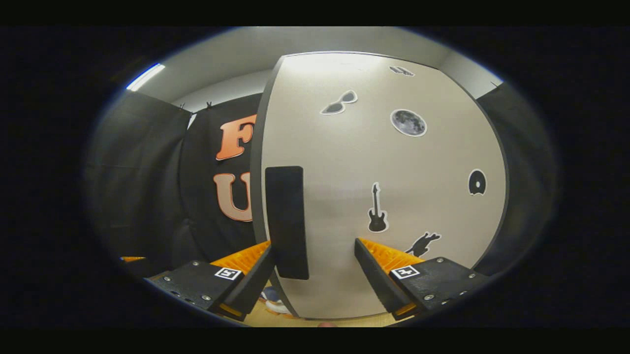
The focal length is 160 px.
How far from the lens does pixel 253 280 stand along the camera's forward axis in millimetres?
73

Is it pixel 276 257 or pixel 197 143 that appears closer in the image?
pixel 276 257

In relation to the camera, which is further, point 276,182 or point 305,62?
point 305,62

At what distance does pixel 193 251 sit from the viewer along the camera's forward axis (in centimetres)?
53.2

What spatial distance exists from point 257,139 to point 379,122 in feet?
0.44

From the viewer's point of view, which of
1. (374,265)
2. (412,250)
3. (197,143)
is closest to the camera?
(374,265)

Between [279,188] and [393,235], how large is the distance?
12.3cm

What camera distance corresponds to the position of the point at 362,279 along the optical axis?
136 millimetres

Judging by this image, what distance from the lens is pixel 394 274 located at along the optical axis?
6.5cm

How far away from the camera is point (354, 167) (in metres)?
0.15

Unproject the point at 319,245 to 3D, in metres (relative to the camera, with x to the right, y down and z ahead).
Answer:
(0.004, 0.072, 0.144)

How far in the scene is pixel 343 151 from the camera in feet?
0.49

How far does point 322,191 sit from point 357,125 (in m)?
0.09

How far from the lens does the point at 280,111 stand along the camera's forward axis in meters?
0.16

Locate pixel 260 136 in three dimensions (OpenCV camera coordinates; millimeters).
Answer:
(-61, -55, 159)

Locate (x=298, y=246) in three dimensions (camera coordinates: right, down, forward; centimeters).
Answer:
(-1.4, 6.1, 11.8)

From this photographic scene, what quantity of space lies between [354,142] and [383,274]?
0.13m

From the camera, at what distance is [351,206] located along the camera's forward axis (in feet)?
0.47

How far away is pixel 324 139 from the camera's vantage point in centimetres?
15.3

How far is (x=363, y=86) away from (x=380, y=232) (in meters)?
0.19

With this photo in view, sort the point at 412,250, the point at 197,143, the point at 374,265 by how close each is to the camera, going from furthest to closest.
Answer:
1. the point at 197,143
2. the point at 412,250
3. the point at 374,265

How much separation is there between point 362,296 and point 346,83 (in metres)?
0.30

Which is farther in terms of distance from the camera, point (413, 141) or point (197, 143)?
point (197, 143)
